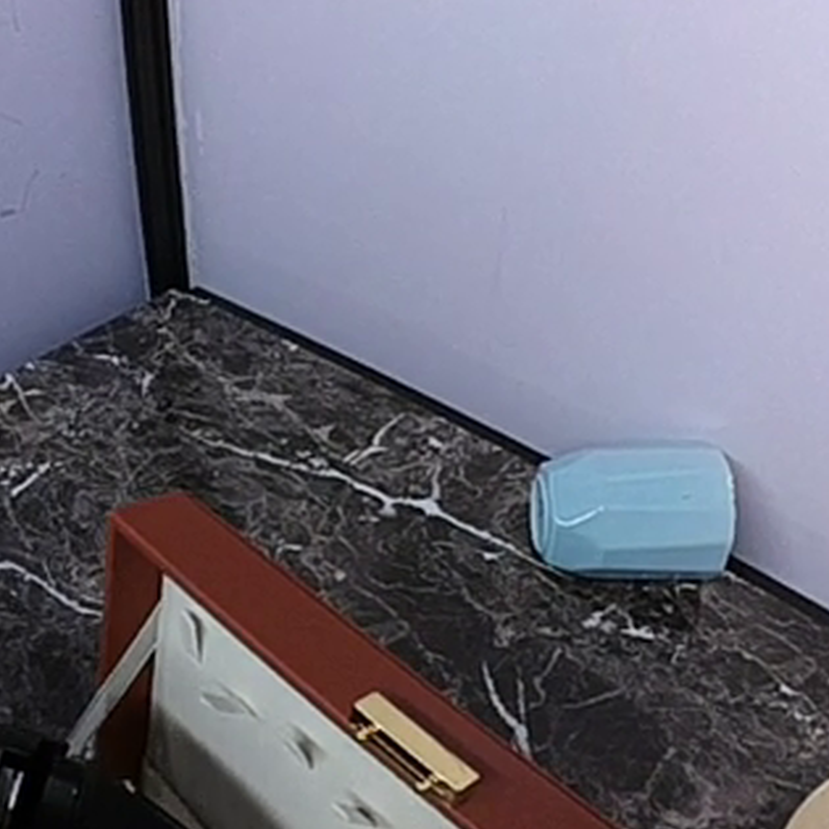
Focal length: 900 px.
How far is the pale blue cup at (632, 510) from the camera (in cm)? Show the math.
Actual size ≈ 7.7 cm
Endpoints: (632, 446), (632, 577)
Size in the image = 577 - 446 = 131 px
Depth = focal length · actual size / size in the image = 900 · 7.7 / 131 = 52.9 cm
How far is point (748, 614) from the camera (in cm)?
52.3
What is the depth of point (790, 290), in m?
0.46
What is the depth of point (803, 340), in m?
0.47
